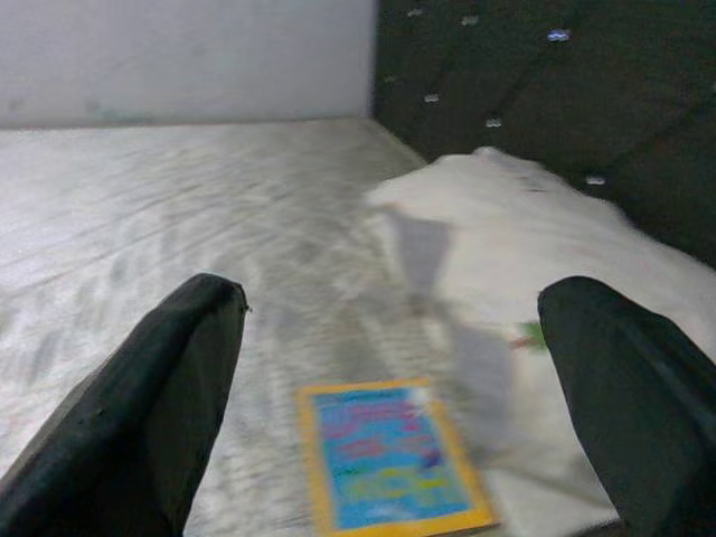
Does the camera see the point at (191, 488) from a shorter distance than the book at (392, 471)?
(A) Yes (B) No
(A) Yes
distance from the book at (392, 471) to the point at (309, 422)?
(A) 4.0 inches (B) 2.0 inches (C) 0.9 inches
(A) 4.0 inches
Range to the point at (369, 258)?
(A) 16.7 inches (B) 57.9 inches (C) 31.1 inches (D) 8.9 inches
(C) 31.1 inches
Check whether the distance from the camera to the point at (309, 422) exceeds 7.9 inches.
(A) No (B) Yes
(B) Yes
Which has the lower depth value, the point at (420, 276) or the point at (616, 269)?
(A) the point at (420, 276) (B) the point at (616, 269)
(B) the point at (616, 269)
how about the point at (125, 270), is it farther than 10 inches from the camera
(A) No (B) Yes
(B) Yes
What depth would a depth sensor at the camera report for the point at (83, 355)?
(A) 22.0 inches (B) 14.6 inches
(A) 22.0 inches
